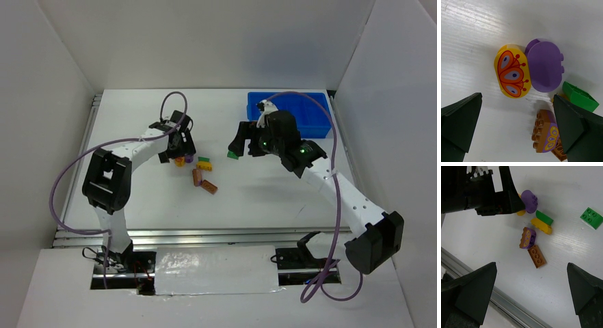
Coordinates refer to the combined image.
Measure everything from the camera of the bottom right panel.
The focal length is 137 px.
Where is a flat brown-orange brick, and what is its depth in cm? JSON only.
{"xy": [536, 256], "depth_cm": 39.7}
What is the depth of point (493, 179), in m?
0.51
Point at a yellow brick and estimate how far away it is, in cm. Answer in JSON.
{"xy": [541, 225], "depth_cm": 37.1}
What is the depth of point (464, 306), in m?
0.09
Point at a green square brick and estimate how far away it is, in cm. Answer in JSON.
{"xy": [592, 218], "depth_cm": 32.7}
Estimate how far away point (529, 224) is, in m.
0.42
